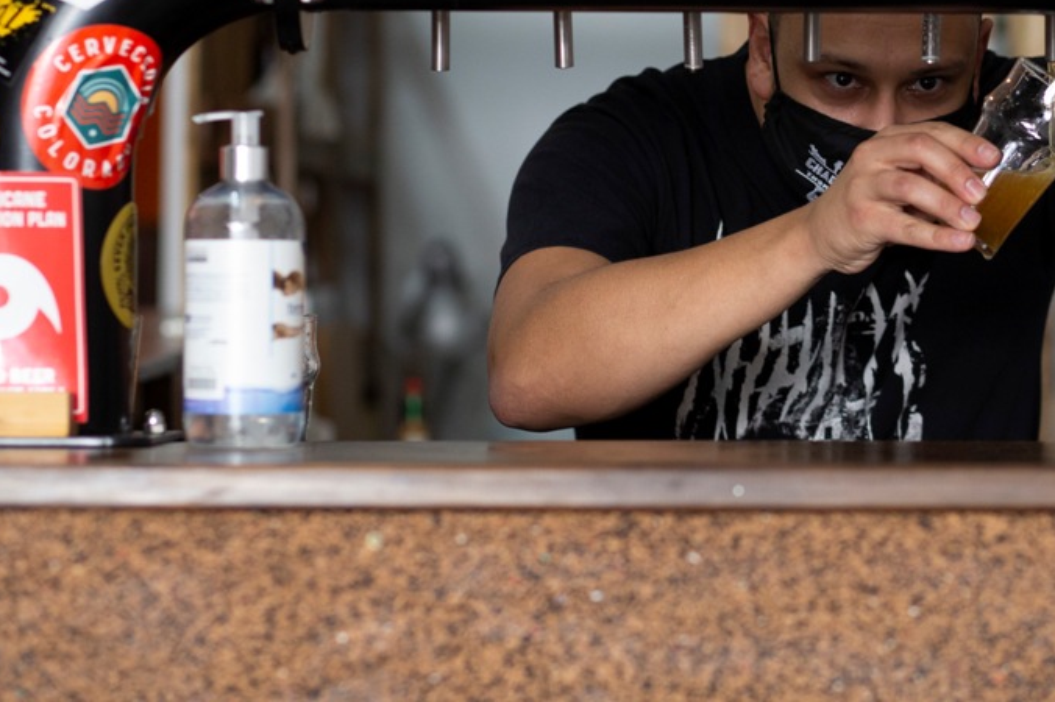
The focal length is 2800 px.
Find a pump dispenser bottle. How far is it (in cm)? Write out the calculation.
Location: (242, 301)
Edges: (242, 111), (242, 445)
Size in the image = 445 - 111 = 334 px
Actual size ≈ 19.3 cm
Distance = focal length * actual size / size in the image = 2800 * 19.3 / 334 = 161.8 cm
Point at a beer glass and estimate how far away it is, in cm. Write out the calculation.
Location: (1027, 145)
Edges: (987, 255), (1054, 77)
Size in the image = sqrt((1054 - 987)^2 + (255 - 77)^2) = 190 px
Actual size ≈ 12.3 cm
Distance = focal length * actual size / size in the image = 2800 * 12.3 / 190 = 181.3 cm
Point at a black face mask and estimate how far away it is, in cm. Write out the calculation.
Location: (821, 136)
Edges: (765, 141), (974, 125)
Size in the image = sqrt((974 - 765)^2 + (141 - 125)^2) = 210 px
Actual size ≈ 15.9 cm
Distance = focal length * actual size / size in the image = 2800 * 15.9 / 210 = 212.0 cm
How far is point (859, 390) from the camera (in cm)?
209.1
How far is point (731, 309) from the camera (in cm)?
180.4
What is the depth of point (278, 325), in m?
1.613
